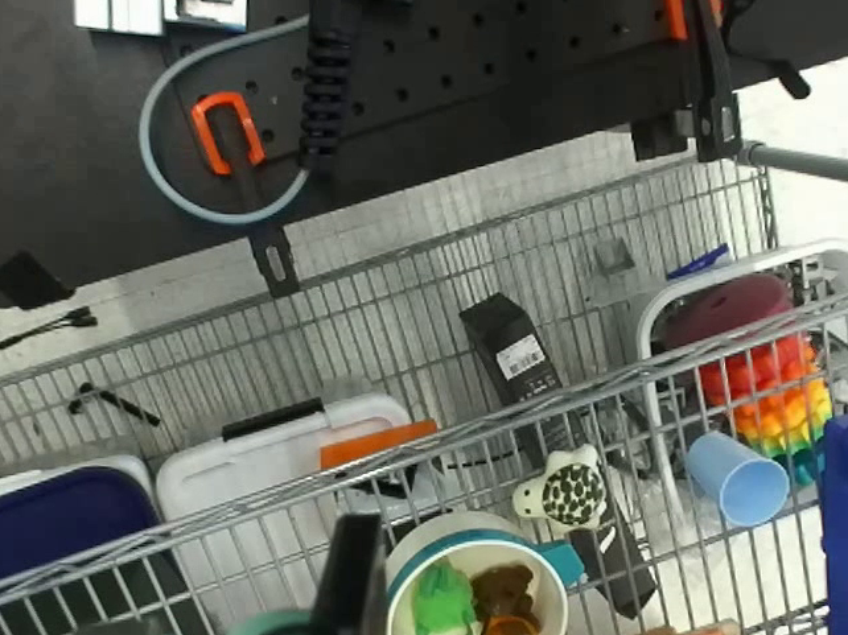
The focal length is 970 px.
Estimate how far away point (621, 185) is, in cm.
134.1
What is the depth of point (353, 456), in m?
1.113
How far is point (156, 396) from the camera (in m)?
1.333
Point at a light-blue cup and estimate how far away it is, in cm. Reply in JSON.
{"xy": [739, 478], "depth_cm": 68.1}
